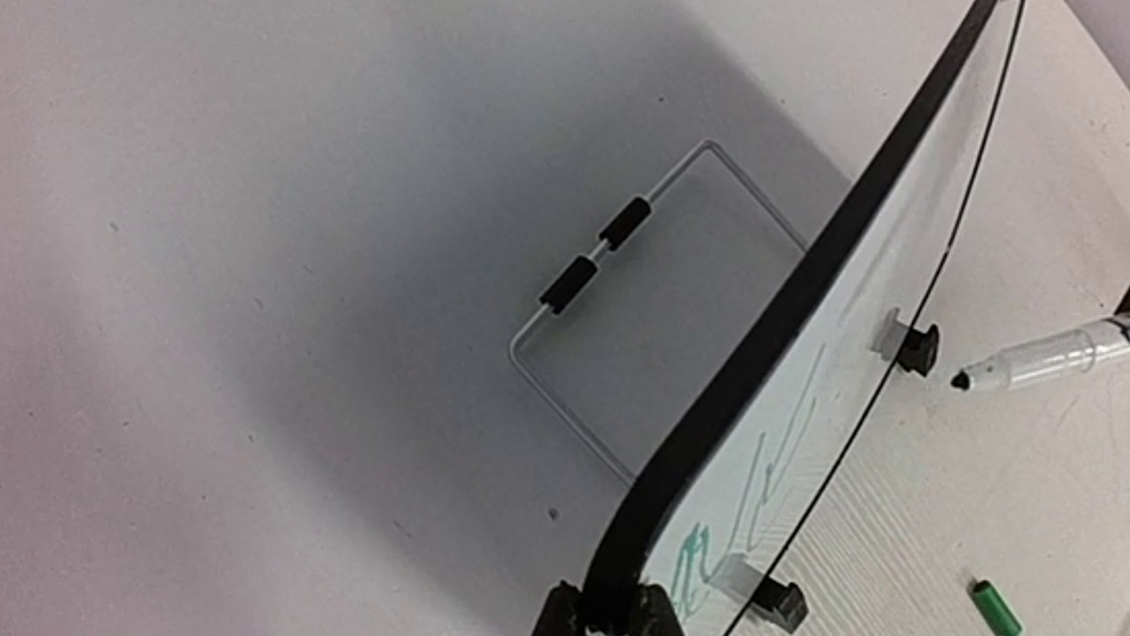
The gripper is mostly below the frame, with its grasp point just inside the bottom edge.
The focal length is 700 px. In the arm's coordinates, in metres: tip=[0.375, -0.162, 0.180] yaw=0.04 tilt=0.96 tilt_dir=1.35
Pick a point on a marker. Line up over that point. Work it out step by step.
Marker: pixel (1128, 336)
Where the gripper would land: (459, 587)
Gap right in the image ≈ 0.101 m
Gap up in the image ≈ 0.040 m
Image right, in the arm's axes = (cos(yaw), sin(yaw)) = (cos(0.04), sin(0.04)) = (0.999, 0.040)
Image up, in the arm's axes = (-sin(yaw), cos(yaw)) = (-0.040, 0.999)
Move = gap right × image right + gap up × image up = 0.101 × (0.999, 0.040) + 0.040 × (-0.040, 0.999) = (0.099, 0.044) m
New position = tip + move = (0.375, -0.162) + (0.099, 0.044) = (0.474, -0.118) m
Distance to move = √(0.099² + 0.044²) = 0.108 m
Lined up to begin with (within 0.02 m)? 0.108 ≥ 0.02, so no
